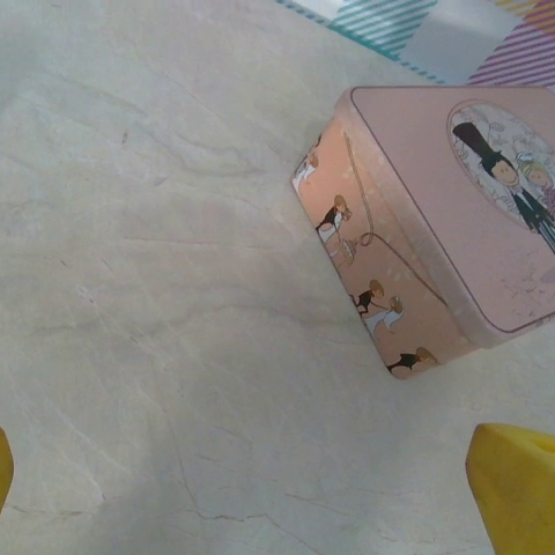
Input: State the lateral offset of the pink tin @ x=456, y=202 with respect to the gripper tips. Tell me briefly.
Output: Approximately 13.1 cm to the right.
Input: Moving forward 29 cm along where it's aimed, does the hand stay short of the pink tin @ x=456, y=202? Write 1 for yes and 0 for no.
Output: 0
